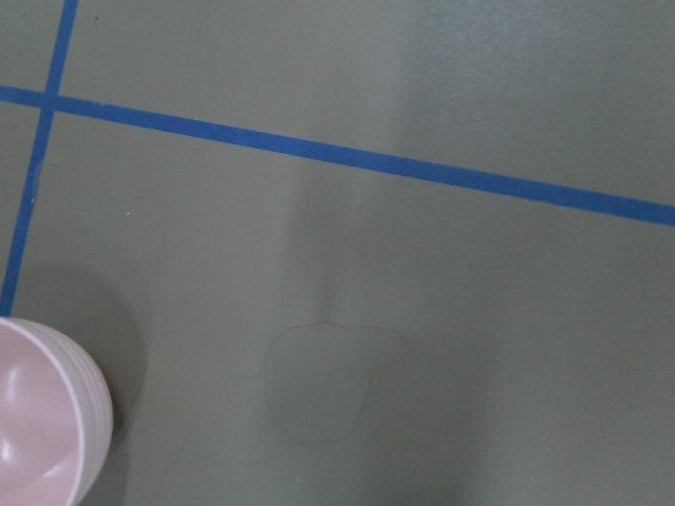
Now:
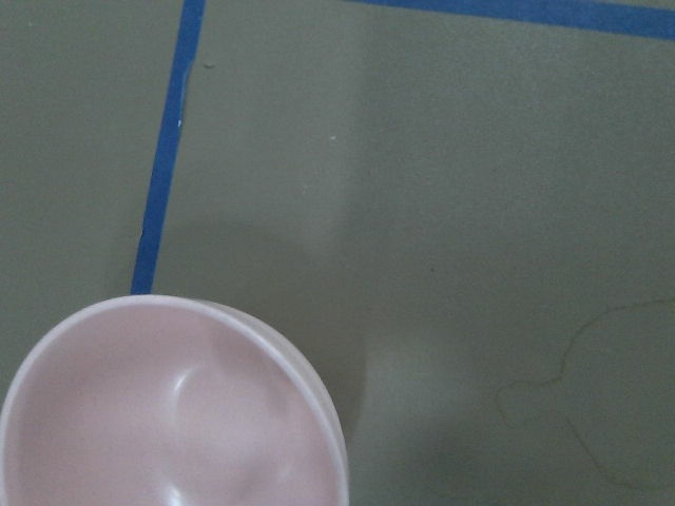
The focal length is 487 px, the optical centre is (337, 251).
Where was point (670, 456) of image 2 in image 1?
[325, 424]
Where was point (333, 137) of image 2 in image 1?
[128, 214]
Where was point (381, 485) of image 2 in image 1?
[154, 447]
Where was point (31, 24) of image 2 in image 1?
out of view
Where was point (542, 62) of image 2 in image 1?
[251, 172]
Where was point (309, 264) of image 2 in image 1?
[112, 297]
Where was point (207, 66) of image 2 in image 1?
[51, 164]
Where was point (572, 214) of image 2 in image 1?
[268, 268]
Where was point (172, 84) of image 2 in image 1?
[29, 175]
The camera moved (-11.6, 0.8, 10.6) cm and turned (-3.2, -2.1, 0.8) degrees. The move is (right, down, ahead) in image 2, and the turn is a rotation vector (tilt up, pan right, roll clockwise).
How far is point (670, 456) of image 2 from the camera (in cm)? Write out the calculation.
Match in image 1: (325, 424)
Lens distortion: small
Without the rotation = (325, 424) rotated by (3.2, 2.1, -0.8) degrees = (345, 394)
Parallax in x = 345 - 670 = -325 px
Pixels from centre = 345 - 337 = 8 px
Depth = (focal length * move right - pixels from centre * move ahead) / parallax = (487 * (-11.6) - 8 * 10.6) / (-325) = (-5649.2 - 84.8) / (-325) = -5734 / (-325) = 17.6 cm
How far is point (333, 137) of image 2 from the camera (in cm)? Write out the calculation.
Match in image 1: (128, 214)
Lens distortion: small
Without the rotation = (128, 214) rotated by (3.2, 2.1, -0.8) degrees = (147, 190)
Parallax in x = 147 - 333 = -186 px
Pixels from centre = 147 - 337 = -190 px
Depth = (focal length * move right - pixels from centre * move ahead) / parallax = (487 * (-11.6) - (-190) * 10.6) / (-186) = (-5649.2 - (-2014)) / (-186) = -3635.2 / (-186) = 19.5 cm
